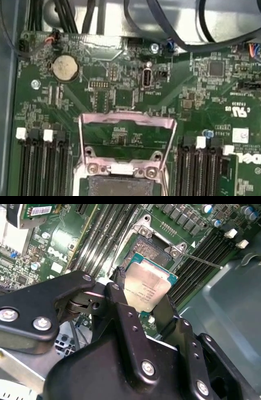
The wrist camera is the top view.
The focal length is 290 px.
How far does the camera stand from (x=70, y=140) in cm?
22.5

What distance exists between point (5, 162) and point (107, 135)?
0.275 ft

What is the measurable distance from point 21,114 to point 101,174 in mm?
81

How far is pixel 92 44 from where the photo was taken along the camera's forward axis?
236 millimetres

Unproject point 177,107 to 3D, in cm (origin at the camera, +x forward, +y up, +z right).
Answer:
(23.4, -0.8, 3.8)

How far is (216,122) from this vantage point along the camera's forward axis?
235mm

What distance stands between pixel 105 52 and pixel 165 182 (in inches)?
4.55

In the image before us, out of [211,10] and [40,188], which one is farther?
[211,10]

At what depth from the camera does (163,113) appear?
23.2 centimetres

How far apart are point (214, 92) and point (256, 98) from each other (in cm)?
3.5

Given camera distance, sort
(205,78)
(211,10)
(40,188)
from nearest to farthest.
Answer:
(40,188)
(205,78)
(211,10)

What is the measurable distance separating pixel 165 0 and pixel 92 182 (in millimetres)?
168

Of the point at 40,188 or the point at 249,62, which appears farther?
the point at 249,62

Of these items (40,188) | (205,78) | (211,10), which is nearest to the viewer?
(40,188)

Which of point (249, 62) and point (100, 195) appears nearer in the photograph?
point (100, 195)

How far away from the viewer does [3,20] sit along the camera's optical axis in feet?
0.640

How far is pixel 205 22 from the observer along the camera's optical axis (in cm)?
24.6

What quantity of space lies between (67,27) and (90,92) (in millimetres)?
62

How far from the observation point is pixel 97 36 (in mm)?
237

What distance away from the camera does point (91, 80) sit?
233 millimetres

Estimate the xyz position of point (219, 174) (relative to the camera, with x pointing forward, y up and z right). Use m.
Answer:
(0.222, -0.059, 0.070)

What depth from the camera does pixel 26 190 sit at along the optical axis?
215mm

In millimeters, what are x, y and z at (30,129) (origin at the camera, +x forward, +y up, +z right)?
(224, -25, -81)
